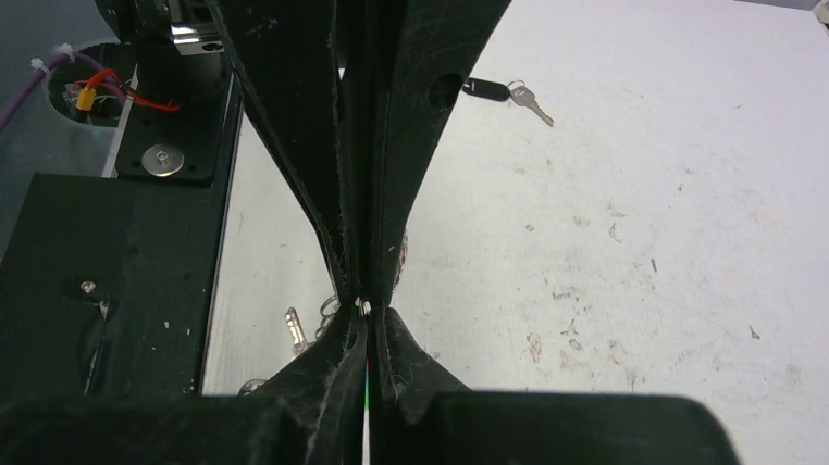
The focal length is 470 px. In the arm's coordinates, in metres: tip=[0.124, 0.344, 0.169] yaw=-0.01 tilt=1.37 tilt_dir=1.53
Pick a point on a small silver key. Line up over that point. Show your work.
Small silver key: at (522, 95)
Going straight down, the gripper lands at: (366, 317)
Error right in the image ≈ 0.172 m
Error up in the image ≈ 0.303 m
Image right, in the arm's axes = (cos(yaw), sin(yaw)) = (cos(-0.01), sin(-0.01)) = (1.000, -0.010)
Image up, in the arm's axes = (-sin(yaw), cos(yaw)) = (0.010, 1.000)
Move = error right · image right + error up · image up = 0.172 · (1.000, -0.010) + 0.303 · (0.010, 1.000) = (0.175, 0.301) m
Goal = tip + move = (0.124, 0.344) + (0.175, 0.301) = (0.299, 0.645) m
Distance to move = √(0.175² + 0.301²) = 0.348 m
Lined up to begin with (within 0.02 m)? 0.348 ≥ 0.02, so no
